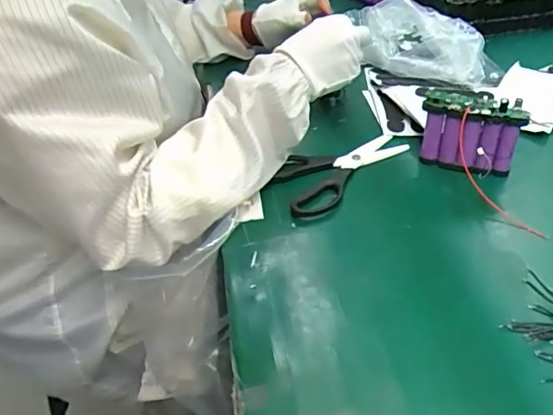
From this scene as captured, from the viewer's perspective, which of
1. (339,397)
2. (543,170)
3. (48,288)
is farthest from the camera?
(48,288)

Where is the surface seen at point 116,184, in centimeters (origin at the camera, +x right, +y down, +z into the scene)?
(-13.7, -2.0, 47.9)

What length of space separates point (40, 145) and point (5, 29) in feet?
0.30

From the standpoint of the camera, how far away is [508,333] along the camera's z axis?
1.306 feet

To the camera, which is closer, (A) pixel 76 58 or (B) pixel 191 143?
(A) pixel 76 58

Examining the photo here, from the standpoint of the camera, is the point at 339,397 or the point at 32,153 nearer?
the point at 339,397

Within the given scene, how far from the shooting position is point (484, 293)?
1.404 ft

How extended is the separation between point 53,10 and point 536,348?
48.3 centimetres

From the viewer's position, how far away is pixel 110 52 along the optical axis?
1.546 ft

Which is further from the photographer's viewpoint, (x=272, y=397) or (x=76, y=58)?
(x=76, y=58)

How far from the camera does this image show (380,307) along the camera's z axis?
43.1 centimetres

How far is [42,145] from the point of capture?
17.81 inches

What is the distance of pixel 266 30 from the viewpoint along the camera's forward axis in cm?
78.2

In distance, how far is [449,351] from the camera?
1.296 ft

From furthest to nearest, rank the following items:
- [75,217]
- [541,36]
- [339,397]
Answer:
[541,36]
[75,217]
[339,397]

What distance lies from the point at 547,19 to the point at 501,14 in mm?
119

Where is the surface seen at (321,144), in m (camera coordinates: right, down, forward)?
(0.063, -0.081, 0.639)

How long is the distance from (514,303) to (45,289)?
0.55 meters

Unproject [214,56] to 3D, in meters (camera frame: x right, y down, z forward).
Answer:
(-0.090, -0.240, 0.815)

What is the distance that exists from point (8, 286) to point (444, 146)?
0.55m

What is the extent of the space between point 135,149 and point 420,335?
0.32 metres

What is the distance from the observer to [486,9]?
80.0cm

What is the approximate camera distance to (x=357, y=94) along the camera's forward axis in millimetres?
715
